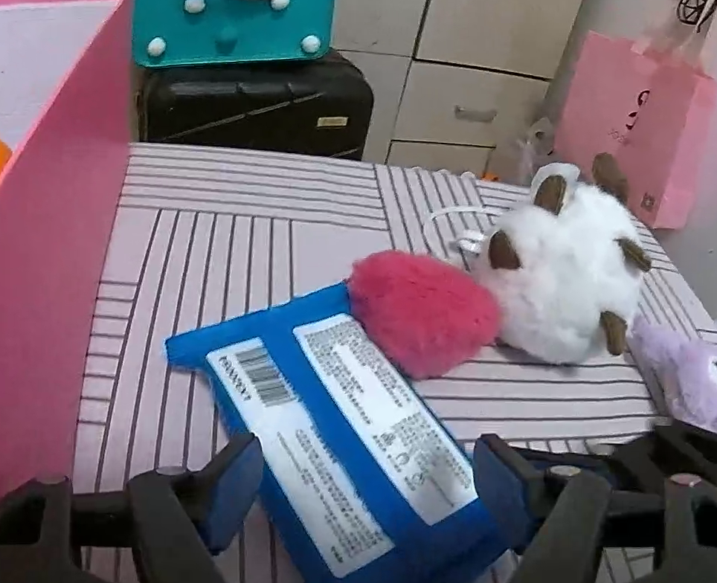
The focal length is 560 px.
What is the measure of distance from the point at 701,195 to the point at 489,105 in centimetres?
52.4

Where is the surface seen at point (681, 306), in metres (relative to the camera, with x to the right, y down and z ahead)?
(0.214, 0.008, 0.325)

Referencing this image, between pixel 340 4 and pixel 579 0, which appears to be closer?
pixel 340 4

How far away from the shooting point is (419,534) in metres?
0.167

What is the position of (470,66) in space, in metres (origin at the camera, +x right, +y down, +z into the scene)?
(0.225, -0.458, 1.049)

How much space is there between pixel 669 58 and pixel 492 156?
1.675 ft

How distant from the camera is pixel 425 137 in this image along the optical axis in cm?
114.6

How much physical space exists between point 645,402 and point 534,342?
0.079 metres

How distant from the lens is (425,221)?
1.065ft

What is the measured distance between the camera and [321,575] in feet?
0.490

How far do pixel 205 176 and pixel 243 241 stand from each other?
0.064 metres

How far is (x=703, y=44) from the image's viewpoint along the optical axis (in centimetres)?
69.1

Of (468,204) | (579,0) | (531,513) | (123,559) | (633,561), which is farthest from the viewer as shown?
(579,0)

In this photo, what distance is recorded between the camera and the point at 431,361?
217 millimetres

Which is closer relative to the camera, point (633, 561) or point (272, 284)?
point (633, 561)

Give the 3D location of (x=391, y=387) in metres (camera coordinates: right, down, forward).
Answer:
(0.013, 0.036, 0.209)

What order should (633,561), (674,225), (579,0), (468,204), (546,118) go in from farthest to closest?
1. (546,118)
2. (579,0)
3. (674,225)
4. (468,204)
5. (633,561)

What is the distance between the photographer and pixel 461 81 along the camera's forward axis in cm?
106.9

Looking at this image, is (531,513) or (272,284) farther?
(272,284)

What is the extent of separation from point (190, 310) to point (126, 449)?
0.074m

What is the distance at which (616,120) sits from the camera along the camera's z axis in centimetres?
84.2

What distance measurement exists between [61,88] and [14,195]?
1.86 inches

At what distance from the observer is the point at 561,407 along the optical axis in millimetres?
237
